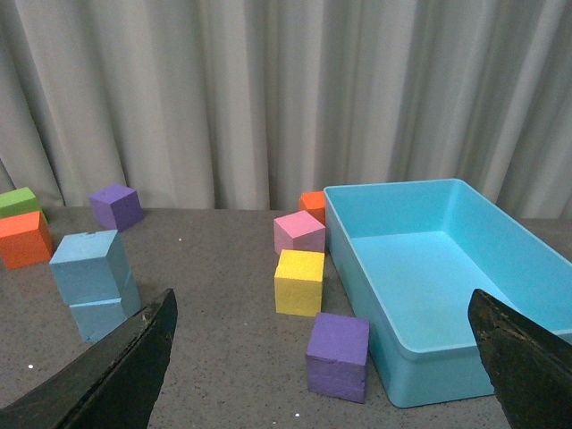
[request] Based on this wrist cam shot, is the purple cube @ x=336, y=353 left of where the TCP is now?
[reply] Nope.
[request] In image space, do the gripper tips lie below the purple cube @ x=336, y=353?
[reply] Nope.
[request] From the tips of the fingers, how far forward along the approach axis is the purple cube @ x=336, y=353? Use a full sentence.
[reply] Ignoring sideways offset, the purple cube @ x=336, y=353 is ahead of the fingertips along the gripper's axis by 155 mm.
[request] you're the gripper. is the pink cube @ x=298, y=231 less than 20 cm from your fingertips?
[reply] Nope.
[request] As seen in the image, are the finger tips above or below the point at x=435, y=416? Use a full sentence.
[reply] In the image, the finger tips are above the point at x=435, y=416.
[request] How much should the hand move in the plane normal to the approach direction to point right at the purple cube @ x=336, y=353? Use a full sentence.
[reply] The in-plane displacement from the gripper axis to the purple cube @ x=336, y=353 amounts to 40 mm to the right and 213 mm down.
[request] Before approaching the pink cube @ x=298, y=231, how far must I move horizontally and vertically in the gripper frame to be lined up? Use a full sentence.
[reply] In the gripper's own frame, pointing the fingers straight at the pink cube @ x=298, y=231 calls for a shift of 9 mm to the right and 209 mm down.
